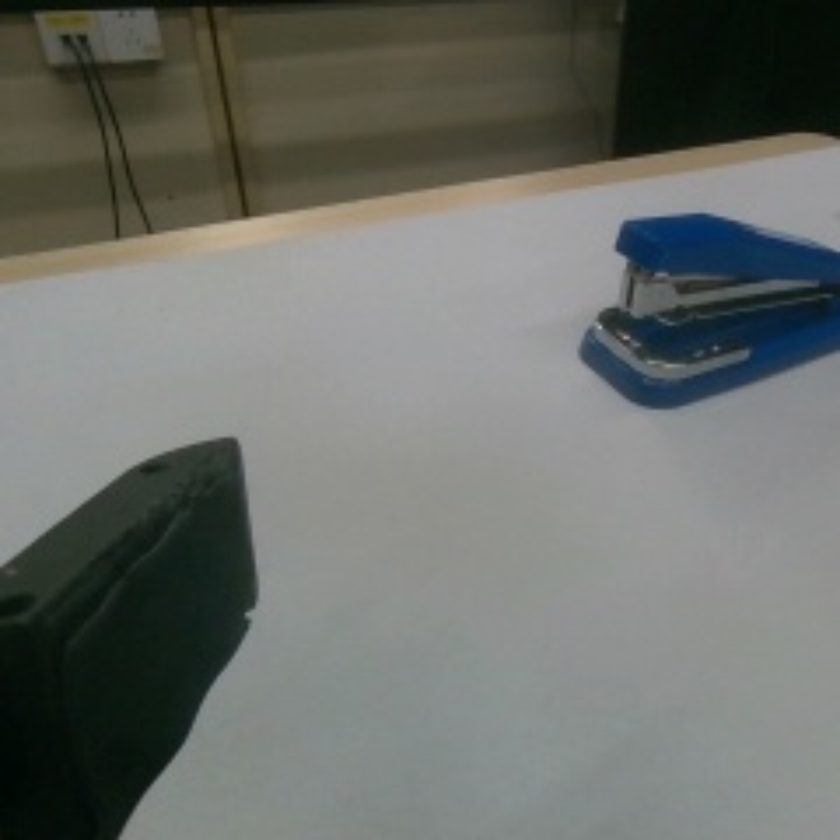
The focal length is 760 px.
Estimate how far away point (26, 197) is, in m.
1.21
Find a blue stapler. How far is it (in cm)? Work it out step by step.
Position in the image: (743, 306)
Edge pixels: (586, 338), (830, 251)
Size in pixels = sqrt((830 - 586)^2 + (338 - 251)^2) = 259 px
Physical size ≈ 11.0 cm
Depth = focal length * physical size / size in pixels = 760 * 11.0 / 259 = 32.3 cm
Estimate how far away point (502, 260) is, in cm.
40.0
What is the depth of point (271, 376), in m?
0.30
